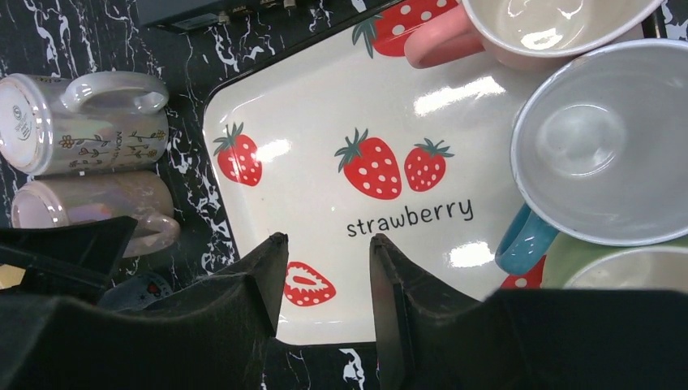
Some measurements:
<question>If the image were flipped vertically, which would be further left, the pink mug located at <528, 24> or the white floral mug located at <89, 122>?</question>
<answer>The white floral mug.</answer>
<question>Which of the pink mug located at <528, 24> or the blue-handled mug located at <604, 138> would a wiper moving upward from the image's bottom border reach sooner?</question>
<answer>The blue-handled mug.</answer>
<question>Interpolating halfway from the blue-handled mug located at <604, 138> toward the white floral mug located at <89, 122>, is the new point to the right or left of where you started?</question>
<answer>Left.</answer>
